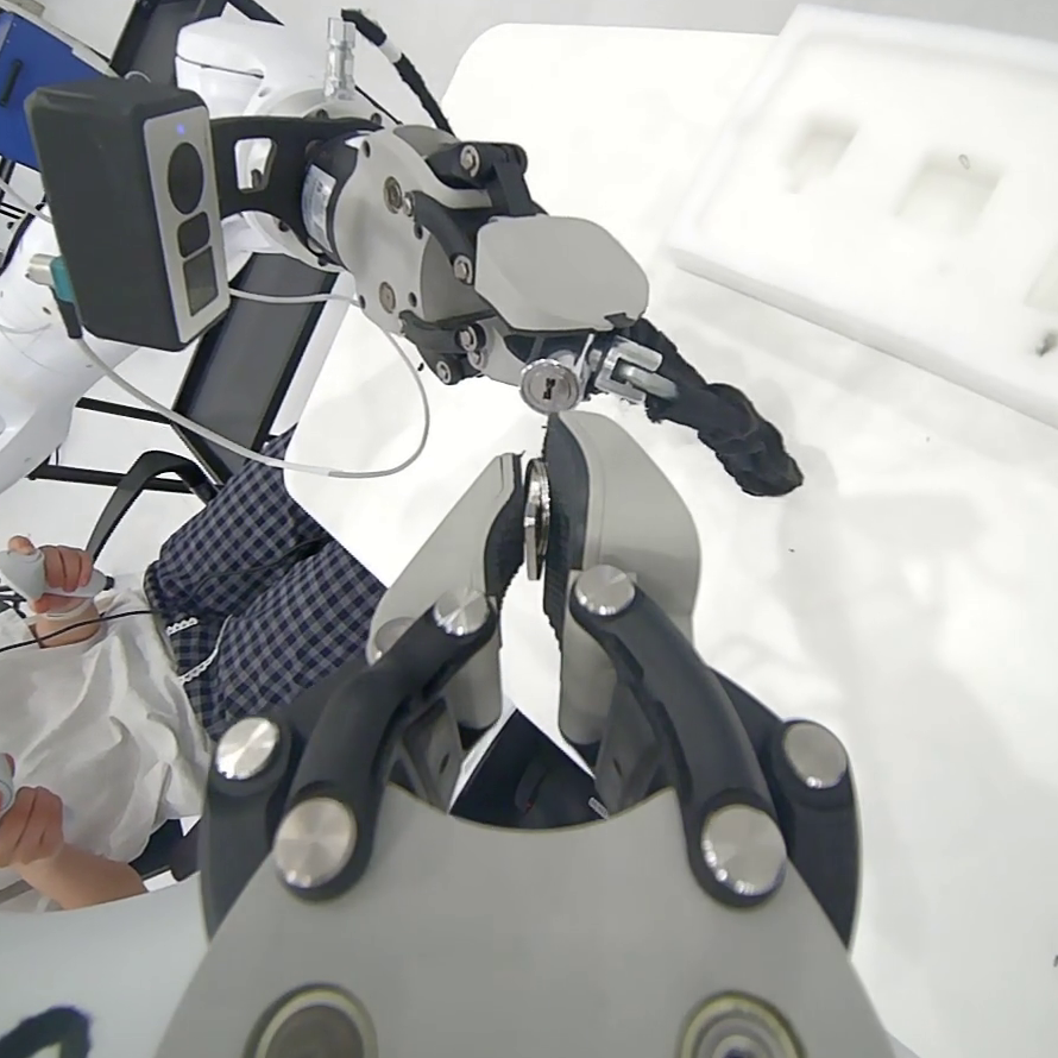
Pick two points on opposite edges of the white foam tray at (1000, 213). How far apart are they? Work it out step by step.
Real size ~ 21.2 cm
Edges: (897, 355), (1031, 41)
Size in the image = sqrt((1031 - 897)**2 + (355 - 41)**2) = 341 px
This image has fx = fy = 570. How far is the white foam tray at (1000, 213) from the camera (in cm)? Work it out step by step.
Depth = focal length * real size / size in the image = 570 * 21.2 / 341 = 35.4 cm
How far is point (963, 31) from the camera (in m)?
0.345
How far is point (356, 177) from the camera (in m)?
0.216
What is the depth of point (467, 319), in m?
0.214
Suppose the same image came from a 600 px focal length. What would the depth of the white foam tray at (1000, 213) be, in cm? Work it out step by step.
Depth = focal length * real size / size in the image = 600 * 21.2 / 341 = 37.3 cm
